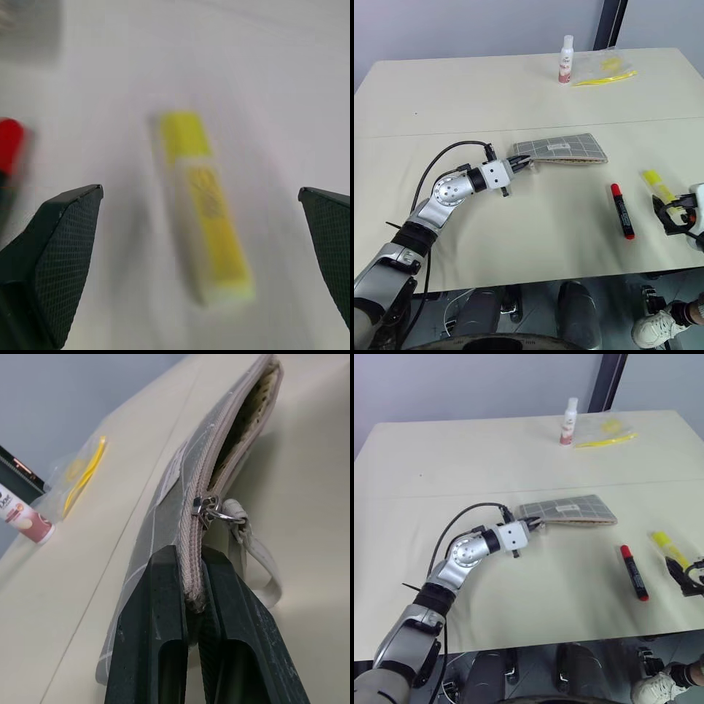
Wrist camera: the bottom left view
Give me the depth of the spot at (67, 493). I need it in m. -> 0.519 m
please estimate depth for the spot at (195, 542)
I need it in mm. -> 83 mm
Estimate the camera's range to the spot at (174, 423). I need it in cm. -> 41.5 cm
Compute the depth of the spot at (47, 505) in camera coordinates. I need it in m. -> 0.550 m
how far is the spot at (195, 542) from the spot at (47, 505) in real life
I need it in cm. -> 53.4 cm
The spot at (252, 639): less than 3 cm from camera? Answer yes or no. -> no
